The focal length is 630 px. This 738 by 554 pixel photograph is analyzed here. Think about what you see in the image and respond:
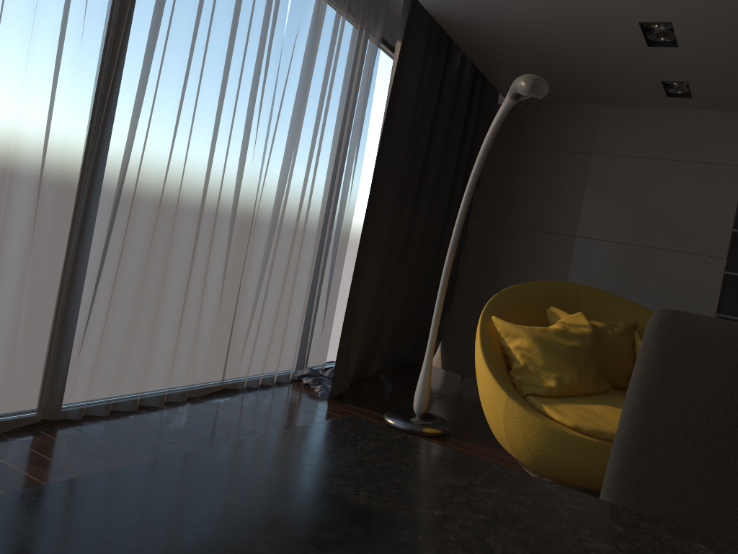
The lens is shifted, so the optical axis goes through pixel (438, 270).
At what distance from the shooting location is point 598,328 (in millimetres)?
3537

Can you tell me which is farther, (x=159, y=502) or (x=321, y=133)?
(x=321, y=133)

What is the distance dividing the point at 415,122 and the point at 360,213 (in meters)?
0.85

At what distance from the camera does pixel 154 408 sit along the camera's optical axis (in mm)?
3120

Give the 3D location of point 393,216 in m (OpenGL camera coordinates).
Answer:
(-0.30, 0.37, -4.24)

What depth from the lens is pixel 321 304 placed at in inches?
173

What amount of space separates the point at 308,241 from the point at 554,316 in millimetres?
1659

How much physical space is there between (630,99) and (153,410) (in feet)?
13.1

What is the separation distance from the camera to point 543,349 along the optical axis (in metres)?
3.17

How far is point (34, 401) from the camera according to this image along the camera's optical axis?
8.30 ft

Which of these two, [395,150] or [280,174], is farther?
[395,150]

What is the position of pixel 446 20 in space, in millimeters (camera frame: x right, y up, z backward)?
(51, 1603, -4066)

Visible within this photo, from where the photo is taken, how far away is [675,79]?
14.2 feet

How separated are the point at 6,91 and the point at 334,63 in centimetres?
210

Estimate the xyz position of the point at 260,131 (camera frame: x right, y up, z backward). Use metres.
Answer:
(-0.98, 0.77, -3.50)

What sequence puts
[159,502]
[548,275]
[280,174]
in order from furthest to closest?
[548,275]
[280,174]
[159,502]

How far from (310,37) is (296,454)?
3.49m

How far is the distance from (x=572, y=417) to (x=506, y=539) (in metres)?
2.50

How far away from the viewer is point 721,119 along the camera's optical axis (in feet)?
15.8

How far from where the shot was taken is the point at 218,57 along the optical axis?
310 cm

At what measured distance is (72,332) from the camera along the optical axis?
103 inches

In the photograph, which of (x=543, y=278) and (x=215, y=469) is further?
(x=543, y=278)

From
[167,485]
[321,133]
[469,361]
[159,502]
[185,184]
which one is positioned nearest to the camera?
[159,502]
